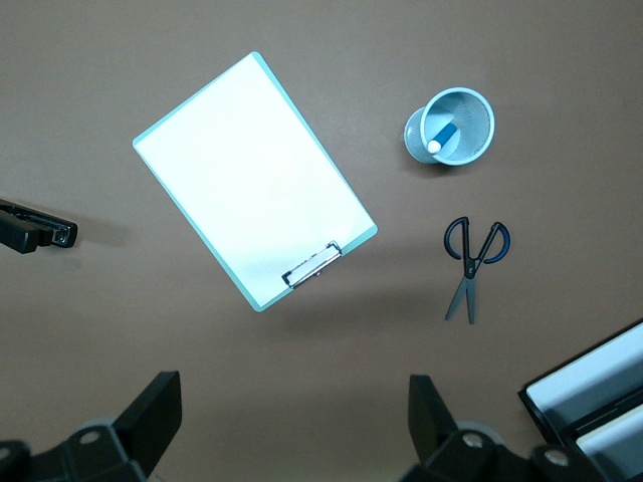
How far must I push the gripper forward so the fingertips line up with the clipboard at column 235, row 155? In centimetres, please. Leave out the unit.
41.1

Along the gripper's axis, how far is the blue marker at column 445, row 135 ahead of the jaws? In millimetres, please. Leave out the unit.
335

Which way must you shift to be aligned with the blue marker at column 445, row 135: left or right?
right

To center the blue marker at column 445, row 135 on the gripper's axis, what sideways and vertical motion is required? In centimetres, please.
right 16.5 / up 15.5

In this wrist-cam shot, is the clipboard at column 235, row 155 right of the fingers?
No.

